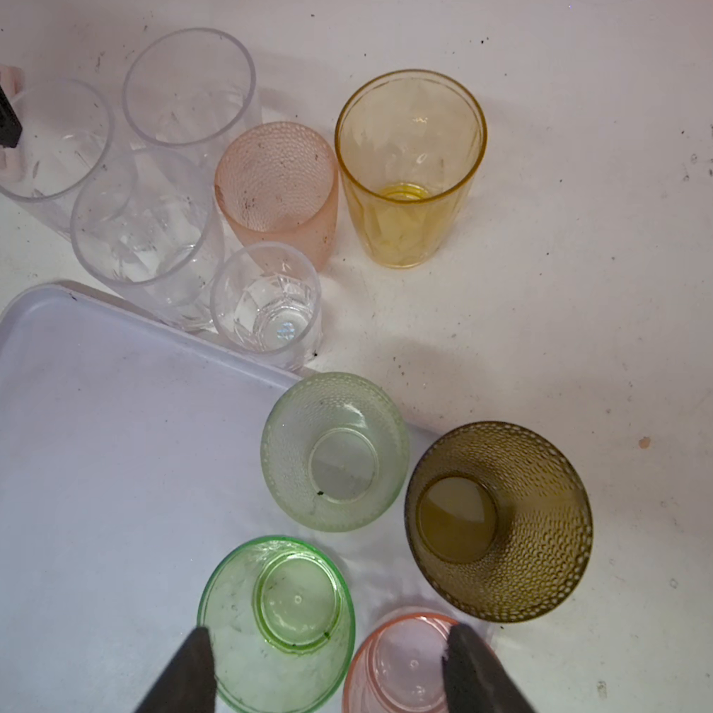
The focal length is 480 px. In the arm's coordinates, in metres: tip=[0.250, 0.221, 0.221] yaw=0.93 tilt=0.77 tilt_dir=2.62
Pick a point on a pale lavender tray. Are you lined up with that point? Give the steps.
Pale lavender tray: at (53, 473)
Going straight down, the gripper lands at: (348, 589)
Gap right in the picture ≈ -0.205 m
Gap up in the picture ≈ 0.062 m
Picture right, in the arm's axes = (cos(yaw), sin(yaw)) = (cos(0.93), sin(0.93)) = (0.598, 0.802)
Picture up, in the arm's axes = (-sin(yaw), cos(yaw)) = (-0.802, 0.598)
Move = gap right × picture right + gap up × picture up = -0.205 × (0.598, 0.802) + 0.062 × (-0.802, 0.598) = (-0.172, -0.127) m
New position = tip + move = (0.250, 0.221) + (-0.172, -0.127) = (0.078, 0.094) m
Length of the move = √((-0.172)² + (-0.127)²) = 0.214 m
Lined up (within 0.02 m)? 0.214 ≥ 0.02, so no
